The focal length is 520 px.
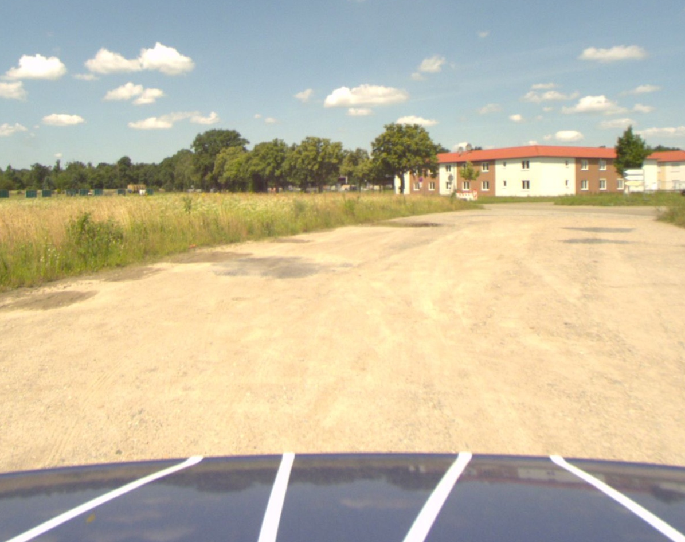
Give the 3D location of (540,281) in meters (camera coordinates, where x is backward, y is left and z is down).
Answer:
(-9.46, -3.32, 0.12)

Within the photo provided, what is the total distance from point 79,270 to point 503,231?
1435 centimetres

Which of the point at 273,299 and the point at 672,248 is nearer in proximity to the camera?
the point at 273,299

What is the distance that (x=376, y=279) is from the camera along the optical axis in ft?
32.1

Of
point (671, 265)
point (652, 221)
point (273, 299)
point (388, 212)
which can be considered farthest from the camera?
point (388, 212)

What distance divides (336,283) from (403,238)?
8100mm

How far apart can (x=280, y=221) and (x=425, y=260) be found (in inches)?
291

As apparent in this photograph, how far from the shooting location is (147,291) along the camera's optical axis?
337 inches

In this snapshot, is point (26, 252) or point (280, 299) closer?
point (280, 299)

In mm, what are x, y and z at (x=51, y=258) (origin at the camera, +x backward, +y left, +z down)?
(-9415, 5524, -224)

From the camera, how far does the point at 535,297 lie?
8.07 metres

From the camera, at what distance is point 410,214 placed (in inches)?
1146

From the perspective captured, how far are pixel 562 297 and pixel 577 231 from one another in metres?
10.9

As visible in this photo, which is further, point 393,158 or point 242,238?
point 393,158

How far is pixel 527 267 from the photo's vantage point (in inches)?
432

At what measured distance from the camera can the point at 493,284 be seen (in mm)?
9203

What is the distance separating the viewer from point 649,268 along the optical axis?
10814 mm

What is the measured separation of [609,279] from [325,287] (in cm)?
484

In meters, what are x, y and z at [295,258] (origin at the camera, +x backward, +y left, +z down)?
(-12.54, 1.19, -0.31)

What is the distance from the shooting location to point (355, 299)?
8.13 metres

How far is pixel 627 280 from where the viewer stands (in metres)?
9.45

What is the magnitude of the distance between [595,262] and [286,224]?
955 centimetres

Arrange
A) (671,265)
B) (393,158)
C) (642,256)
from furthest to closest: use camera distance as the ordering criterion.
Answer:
(393,158), (642,256), (671,265)
